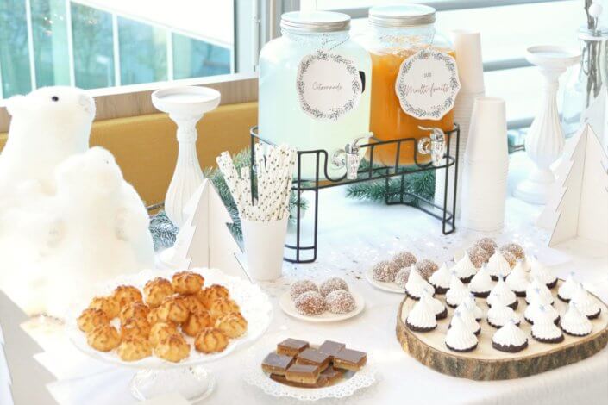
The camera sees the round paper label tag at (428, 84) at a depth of 2.1 m.
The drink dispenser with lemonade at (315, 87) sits 2.0 m from the camera.
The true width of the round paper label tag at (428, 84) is 0.1 m.
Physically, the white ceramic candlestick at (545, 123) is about 0.3 m in length.
